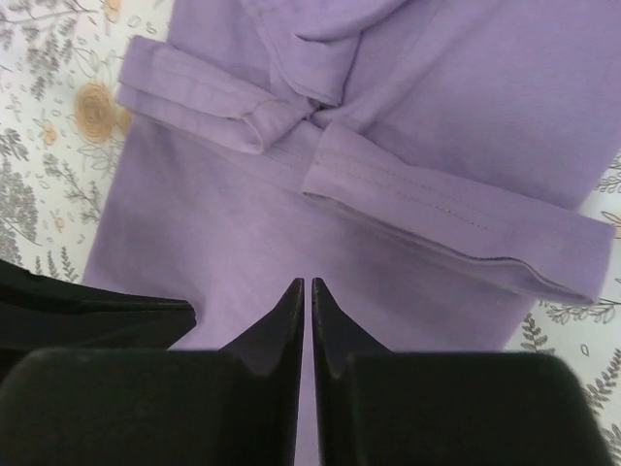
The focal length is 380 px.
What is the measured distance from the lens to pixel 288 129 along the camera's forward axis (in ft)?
0.58

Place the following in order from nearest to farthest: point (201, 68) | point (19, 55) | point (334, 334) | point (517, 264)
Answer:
point (334, 334)
point (517, 264)
point (201, 68)
point (19, 55)

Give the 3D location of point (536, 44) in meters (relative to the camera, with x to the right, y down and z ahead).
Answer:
(0.090, -0.077, 0.151)

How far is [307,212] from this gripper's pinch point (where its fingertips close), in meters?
0.06

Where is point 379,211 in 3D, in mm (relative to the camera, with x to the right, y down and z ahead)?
(27, -10, 151)

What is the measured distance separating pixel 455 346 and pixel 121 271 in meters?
0.21

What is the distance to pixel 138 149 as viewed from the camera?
23.5cm

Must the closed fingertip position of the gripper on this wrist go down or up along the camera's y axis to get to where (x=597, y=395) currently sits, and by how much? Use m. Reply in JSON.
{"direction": "down", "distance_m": 0.049}

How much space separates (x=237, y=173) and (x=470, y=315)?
136 millimetres

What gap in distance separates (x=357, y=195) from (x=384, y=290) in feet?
0.19

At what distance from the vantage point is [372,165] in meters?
0.15

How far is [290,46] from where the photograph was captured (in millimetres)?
174

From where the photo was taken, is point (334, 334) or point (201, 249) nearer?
point (334, 334)

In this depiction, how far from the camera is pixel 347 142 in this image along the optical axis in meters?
0.16

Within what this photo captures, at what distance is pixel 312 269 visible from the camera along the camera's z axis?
20.0cm

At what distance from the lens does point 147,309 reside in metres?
0.19

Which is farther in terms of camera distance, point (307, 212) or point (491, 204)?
point (307, 212)

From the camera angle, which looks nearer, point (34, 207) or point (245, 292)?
point (245, 292)

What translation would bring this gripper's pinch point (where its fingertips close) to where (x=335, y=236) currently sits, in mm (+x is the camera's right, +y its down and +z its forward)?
(14, -20, 43)

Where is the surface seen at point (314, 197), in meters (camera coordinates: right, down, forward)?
(0.002, -0.017, 0.165)

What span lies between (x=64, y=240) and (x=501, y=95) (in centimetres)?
31.0

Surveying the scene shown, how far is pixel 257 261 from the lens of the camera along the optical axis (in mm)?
211

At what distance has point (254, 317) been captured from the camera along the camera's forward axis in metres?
0.22

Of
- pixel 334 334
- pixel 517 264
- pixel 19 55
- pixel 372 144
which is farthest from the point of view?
pixel 19 55

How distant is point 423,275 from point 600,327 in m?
0.07

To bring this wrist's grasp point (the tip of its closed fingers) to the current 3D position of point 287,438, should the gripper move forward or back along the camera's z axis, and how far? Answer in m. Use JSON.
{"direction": "back", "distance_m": 0.086}

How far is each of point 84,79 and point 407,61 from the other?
21.8 centimetres
